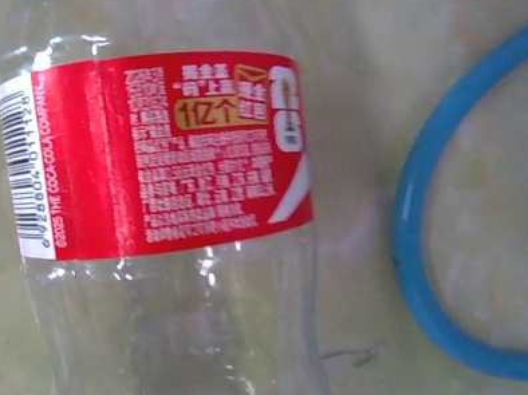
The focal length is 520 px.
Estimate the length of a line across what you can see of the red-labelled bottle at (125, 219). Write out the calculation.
Physical span: about 5.5 cm
Endpoints: (16, 228), (311, 204)
Span in the image = sqrt((311 - 16)^2 + (228 - 204)^2) = 296 px
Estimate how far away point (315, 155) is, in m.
0.15
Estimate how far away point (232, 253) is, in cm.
8.8
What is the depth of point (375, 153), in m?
0.15
